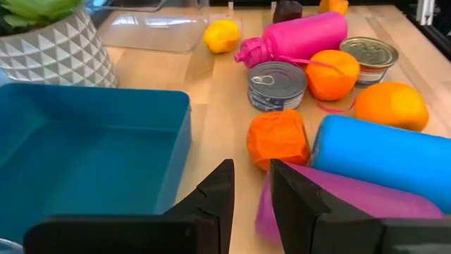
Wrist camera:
**What is the fingertip distance to the blue bottle @ <381, 159> (centimetres)? A rough figure will do.**
Close to 16 centimeters.

**How far would my fingertips travel in a straight line to get to the purple bottle @ <380, 200> (centimetres)? A rough figure will do.**
14 centimeters away.

